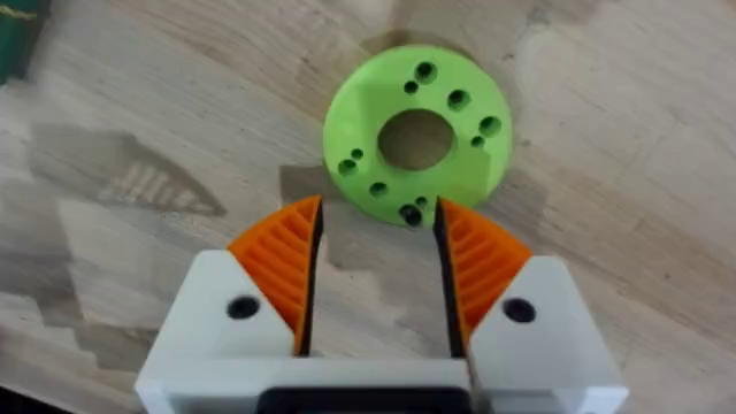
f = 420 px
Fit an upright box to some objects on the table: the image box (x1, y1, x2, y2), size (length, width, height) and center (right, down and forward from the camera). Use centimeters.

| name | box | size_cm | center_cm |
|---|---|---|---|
| green ring disc | [323, 46, 513, 227] | [8.5, 8.2, 2.1] | [2.2, -3.5, 20.3] |

